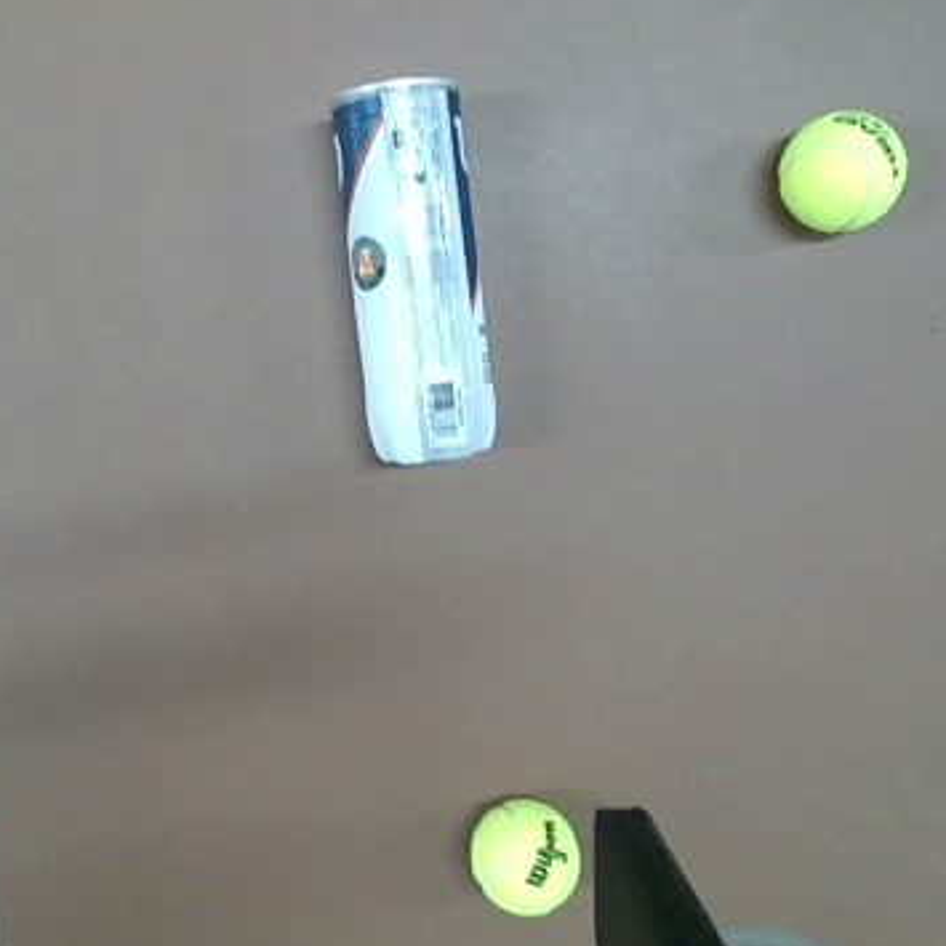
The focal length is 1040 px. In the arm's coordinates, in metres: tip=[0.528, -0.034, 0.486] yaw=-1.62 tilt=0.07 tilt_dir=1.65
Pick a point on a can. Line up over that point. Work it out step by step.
Can: at (411, 249)
Where the gripper would land: (385, 460)
Gap right in the picture ~ 0.016 m
Gap up in the picture ~ 0.119 m
Picture right, in the arm's axes = (cos(yaw), sin(yaw)) = (cos(-1.62), sin(-1.62)) = (-0.049, -0.999)
Picture up, in the arm's axes = (-sin(yaw), cos(yaw)) = (0.999, -0.049)
Move = gap right * picture right + gap up * picture up = 0.016 * (-0.049, -0.999) + 0.119 * (0.999, -0.049) = (0.118, -0.022) m
New position = tip + move = (0.528, -0.034) + (0.118, -0.022) = (0.646, -0.056) m
Distance to move = sqrt(0.118**2 + (-0.022)**2) = 0.120 m
Lined up to begin with (within 0.02 m)? 0.120 >= 0.02, so no
